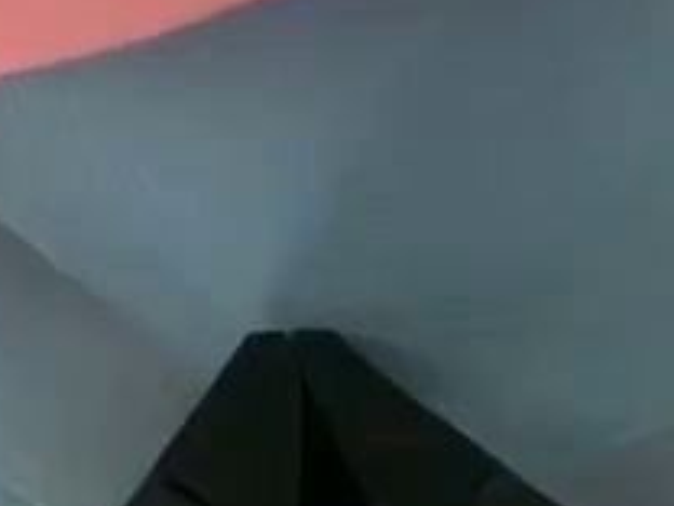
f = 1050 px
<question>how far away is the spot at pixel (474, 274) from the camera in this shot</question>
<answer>It's roughly 10.4 cm from the lens.</answer>
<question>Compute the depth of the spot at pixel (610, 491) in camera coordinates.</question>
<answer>Estimated at 11.1 cm.</answer>
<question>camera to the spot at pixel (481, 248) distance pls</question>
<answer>About 10.3 cm from the camera.</answer>
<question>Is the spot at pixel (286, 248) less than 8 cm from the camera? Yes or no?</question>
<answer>no</answer>
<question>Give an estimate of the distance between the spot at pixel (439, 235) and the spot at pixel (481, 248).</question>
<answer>I'd say 0.4 cm.</answer>
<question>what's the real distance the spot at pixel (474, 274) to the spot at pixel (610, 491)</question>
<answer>Approximately 2.7 cm.</answer>
